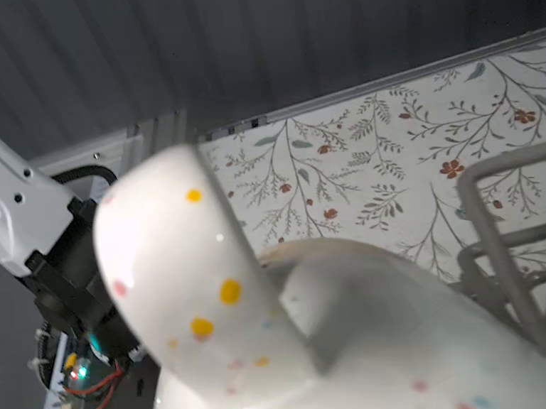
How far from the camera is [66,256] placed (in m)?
0.305

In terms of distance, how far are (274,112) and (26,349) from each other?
394 mm

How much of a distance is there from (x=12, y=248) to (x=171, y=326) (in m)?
0.272

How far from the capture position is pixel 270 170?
519 millimetres

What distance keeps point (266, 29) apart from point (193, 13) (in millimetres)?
86

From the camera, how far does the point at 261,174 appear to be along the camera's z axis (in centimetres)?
51.8

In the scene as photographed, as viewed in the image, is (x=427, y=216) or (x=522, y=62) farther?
(x=522, y=62)

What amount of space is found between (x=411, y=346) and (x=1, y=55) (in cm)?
62.7

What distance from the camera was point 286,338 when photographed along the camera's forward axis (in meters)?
0.064

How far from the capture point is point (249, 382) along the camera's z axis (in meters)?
0.064

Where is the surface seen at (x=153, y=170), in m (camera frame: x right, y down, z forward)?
(-0.016, -0.004, 0.062)

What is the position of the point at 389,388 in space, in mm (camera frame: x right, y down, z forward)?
(14, 22, 64)

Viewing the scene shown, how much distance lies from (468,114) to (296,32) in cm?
20.4

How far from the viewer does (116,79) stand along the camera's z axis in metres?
0.594

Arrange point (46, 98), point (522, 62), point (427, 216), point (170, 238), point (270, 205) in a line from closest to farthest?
point (170, 238), point (427, 216), point (270, 205), point (522, 62), point (46, 98)

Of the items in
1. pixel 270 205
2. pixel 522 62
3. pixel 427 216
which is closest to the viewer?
pixel 427 216

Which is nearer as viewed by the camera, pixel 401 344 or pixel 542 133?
pixel 401 344

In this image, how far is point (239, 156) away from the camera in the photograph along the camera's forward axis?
0.546 metres

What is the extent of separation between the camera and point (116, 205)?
0.060m

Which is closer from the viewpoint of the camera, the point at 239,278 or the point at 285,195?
the point at 239,278

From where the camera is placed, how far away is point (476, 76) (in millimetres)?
531

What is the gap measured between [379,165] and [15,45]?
1.437 ft

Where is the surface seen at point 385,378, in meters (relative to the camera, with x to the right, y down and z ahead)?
(0.014, 0.021, 0.066)
